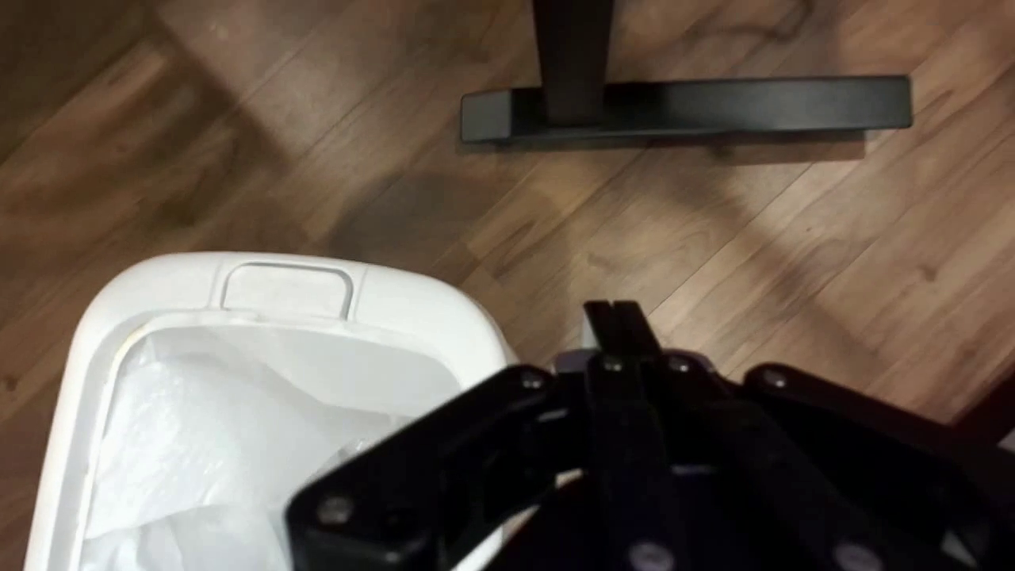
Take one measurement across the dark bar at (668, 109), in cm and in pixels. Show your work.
Real size ~ 67.3 cm
Edges: (461, 117), (910, 100)
Size in the image = sqrt((910 - 461)**2 + (117 - 100)**2) = 449 px
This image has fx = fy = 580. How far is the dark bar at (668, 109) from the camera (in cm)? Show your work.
Distance from the camera = focal length * real size / size in the image = 580 * 67.3 / 449 = 86.9 cm
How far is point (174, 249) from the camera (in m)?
1.032
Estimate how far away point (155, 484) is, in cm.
38.2
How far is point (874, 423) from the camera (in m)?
0.106
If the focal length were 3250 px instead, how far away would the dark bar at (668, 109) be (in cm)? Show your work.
Distance from the camera = focal length * real size / size in the image = 3250 * 67.3 / 449 = 487.1 cm
